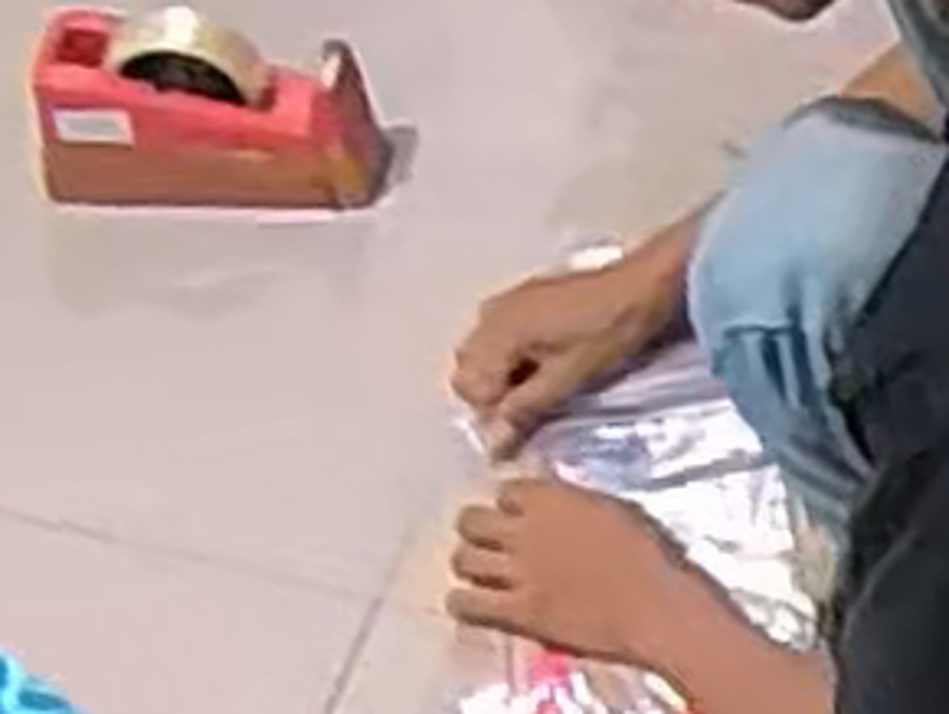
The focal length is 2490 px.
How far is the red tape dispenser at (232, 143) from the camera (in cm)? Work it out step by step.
Edge pixels: (33, 119), (385, 129)
True size: about 20.4 cm
Apparent size = sqrt((385 - 33)^2 + (129 - 119)^2) = 352 px
Distance from the camera = focal length * true size / apparent size = 2490 * 20.4 / 352 = 144.3 cm
